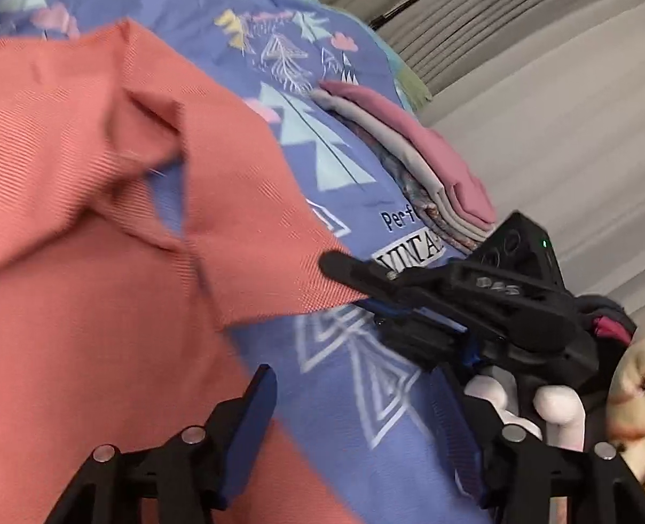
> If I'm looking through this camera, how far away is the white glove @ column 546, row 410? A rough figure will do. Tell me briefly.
Roughly 14 cm from the viewpoint.
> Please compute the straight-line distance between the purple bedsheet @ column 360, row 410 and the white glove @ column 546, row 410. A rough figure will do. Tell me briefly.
Estimated: 11 cm.
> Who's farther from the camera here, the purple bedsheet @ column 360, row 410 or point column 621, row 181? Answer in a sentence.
Point column 621, row 181 is farther.
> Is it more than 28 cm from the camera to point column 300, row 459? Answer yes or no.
no
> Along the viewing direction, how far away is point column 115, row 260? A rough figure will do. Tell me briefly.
Close to 11 cm.
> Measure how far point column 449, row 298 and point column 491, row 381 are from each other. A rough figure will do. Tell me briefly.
Looks like 6 cm.
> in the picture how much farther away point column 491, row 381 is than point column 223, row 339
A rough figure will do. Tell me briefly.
3 cm more distance.
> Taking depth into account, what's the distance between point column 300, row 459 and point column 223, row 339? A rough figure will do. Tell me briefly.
Best guess: 6 cm.
